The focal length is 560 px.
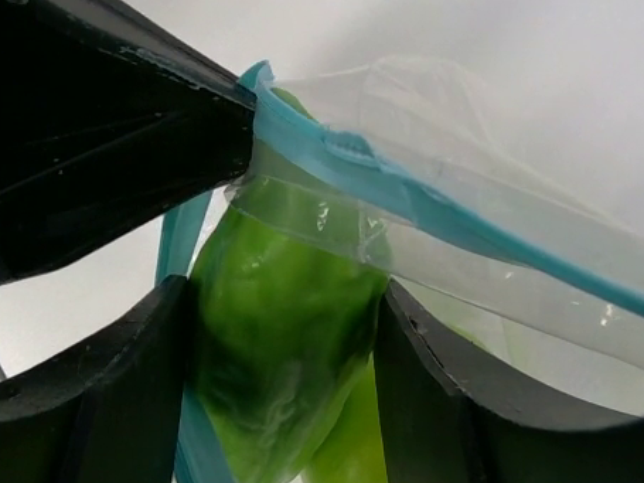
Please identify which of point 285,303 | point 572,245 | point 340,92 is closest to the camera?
point 285,303

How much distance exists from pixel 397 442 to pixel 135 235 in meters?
0.255

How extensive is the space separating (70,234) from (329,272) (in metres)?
0.060

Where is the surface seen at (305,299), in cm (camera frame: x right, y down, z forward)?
(-0.4, 1.2, 12.1)

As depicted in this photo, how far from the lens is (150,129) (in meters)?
0.123

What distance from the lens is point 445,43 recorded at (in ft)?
0.979

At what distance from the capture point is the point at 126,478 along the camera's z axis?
8.2 centimetres

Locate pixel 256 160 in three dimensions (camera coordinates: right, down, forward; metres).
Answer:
(-0.015, -0.019, 0.127)

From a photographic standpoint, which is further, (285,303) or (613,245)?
(613,245)

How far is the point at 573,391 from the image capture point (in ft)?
0.887

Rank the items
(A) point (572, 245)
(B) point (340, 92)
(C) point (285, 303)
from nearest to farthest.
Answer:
(C) point (285, 303), (A) point (572, 245), (B) point (340, 92)

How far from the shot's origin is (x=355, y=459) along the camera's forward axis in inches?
5.90

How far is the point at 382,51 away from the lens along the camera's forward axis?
12.01 inches

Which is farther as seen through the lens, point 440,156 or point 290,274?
point 440,156

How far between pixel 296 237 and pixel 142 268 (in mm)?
229

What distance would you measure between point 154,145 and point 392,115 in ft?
0.603

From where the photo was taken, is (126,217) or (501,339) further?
(501,339)

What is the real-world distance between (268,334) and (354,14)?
24.4 centimetres

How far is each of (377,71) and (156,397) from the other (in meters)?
0.246

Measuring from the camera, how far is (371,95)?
0.299 meters

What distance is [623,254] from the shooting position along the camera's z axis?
10.65 inches

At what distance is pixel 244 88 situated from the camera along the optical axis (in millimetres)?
138

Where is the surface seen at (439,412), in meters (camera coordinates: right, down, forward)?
(0.016, 0.024, 0.080)
